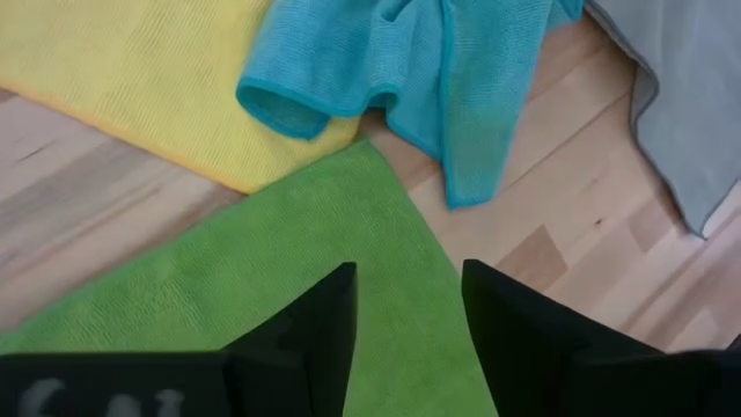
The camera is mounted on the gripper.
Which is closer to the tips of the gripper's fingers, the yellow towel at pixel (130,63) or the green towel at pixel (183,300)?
the green towel
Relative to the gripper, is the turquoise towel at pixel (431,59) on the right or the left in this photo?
right
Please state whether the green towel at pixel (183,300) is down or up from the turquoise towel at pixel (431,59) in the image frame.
down
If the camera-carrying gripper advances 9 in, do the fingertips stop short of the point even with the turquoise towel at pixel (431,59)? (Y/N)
N
